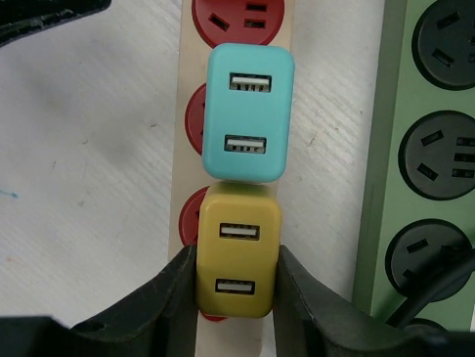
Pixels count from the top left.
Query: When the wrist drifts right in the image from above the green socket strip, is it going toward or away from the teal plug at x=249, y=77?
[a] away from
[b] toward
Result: [a] away from
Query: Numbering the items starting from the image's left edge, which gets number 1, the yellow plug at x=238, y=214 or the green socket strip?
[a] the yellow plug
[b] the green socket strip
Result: [a] the yellow plug
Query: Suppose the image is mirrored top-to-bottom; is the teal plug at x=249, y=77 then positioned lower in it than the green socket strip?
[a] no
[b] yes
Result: [a] no
